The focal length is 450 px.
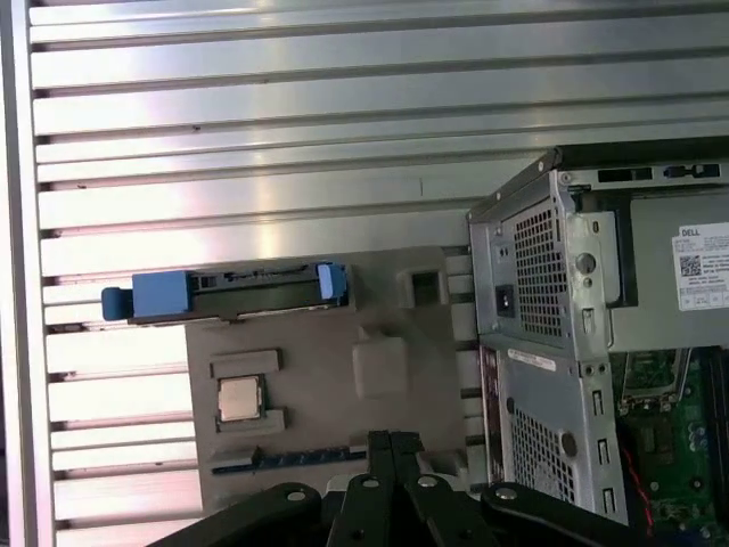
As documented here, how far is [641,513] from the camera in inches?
14.05

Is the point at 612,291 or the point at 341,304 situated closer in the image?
the point at 612,291

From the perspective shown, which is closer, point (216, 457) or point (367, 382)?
point (367, 382)

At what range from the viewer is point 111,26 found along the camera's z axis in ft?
1.263

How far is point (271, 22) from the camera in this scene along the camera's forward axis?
38.8cm

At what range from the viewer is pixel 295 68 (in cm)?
38.6

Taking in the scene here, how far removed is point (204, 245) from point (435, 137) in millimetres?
217

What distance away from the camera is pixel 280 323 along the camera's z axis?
0.368m

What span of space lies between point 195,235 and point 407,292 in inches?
7.25

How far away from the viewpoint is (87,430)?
0.371 metres

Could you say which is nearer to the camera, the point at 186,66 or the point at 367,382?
the point at 367,382

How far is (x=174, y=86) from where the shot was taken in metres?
0.385

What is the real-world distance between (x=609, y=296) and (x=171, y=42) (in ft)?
1.289

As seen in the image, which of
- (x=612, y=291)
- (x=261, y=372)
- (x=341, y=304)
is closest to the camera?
(x=612, y=291)

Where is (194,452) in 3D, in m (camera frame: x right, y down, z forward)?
(-0.139, 0.144, 0.371)

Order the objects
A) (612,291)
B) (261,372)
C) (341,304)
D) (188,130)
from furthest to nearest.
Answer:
(188,130)
(261,372)
(341,304)
(612,291)

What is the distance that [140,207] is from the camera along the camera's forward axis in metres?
0.379

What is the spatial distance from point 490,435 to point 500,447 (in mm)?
25

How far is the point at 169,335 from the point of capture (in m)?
0.375

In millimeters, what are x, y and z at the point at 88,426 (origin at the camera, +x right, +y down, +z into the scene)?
(-228, 123, 373)

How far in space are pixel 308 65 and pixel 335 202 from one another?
121 mm

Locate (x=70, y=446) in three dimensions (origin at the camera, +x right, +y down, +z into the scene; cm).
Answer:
(-24.2, 13.9, 37.1)

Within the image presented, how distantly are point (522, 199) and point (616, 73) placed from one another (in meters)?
0.216
